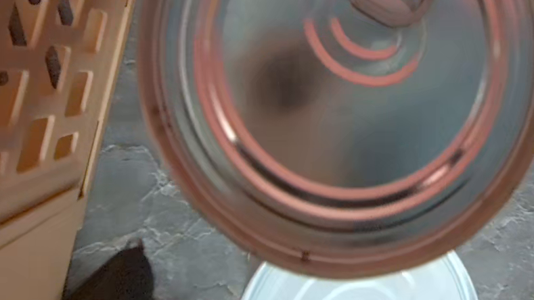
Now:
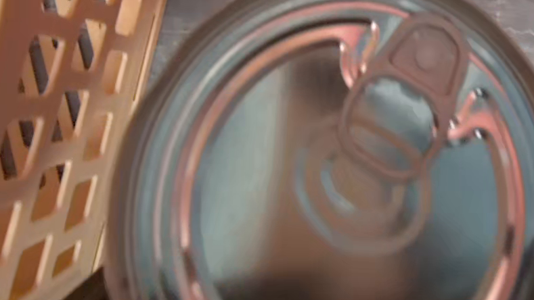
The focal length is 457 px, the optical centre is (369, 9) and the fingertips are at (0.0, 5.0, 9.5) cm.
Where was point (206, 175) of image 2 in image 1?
[227, 11]
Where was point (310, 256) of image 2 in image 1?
[318, 86]
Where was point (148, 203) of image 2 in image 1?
[174, 35]
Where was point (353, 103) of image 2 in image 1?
out of view
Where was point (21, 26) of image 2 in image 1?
out of view
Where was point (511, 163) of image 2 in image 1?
[496, 9]
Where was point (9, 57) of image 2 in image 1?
out of view
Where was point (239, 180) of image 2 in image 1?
[256, 17]
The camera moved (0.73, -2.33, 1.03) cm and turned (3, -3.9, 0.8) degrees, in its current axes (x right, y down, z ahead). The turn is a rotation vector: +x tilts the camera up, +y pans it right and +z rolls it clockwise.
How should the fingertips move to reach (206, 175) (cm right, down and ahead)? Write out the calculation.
Same point in image 1: (227, 11)
Lens distortion: small, but non-square pixels can throw off triangulation
Depth ≈ 8.5 cm
Right of the camera ≈ -3.0 cm
Down from the camera ≈ 2.9 cm
From the fingertips = (right, down, depth) - fingertips = (-3.0, 2.9, 8.5) - (0.0, 5.0, 9.5) = (-3.0, -2.1, -1.0) cm
Is that point where the fingertips would close? no
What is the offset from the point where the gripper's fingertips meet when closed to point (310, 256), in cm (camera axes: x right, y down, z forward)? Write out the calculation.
Same point in image 1: (318, 86)
Lens distortion: small
Without the rotation = (318, 86) rotated by (-3, 3.9, -0.8) degrees = (350, 111)
Parallax in y = 111 - 256 = -145 px
Pixels from centre = 111 - 9 = 102 px
Depth = (focal length · move down - pixels from centre · move ahead) / parallax = (457 · (-2.33) - 102 · 1.03) / (-145) = (-1064.81 - 105.06) / (-145) = -1169.87 / (-145) = 8.1 cm
Right of the camera ≈ -1.0 cm
Down from the camera ≈ 4.2 cm
From the fingertips = (right, down, depth) - fingertips = (-1.0, 4.2, 8.1) - (0.0, 5.0, 9.5) = (-1.0, -0.8, -1.4) cm
Is that point where the fingertips would close? maybe
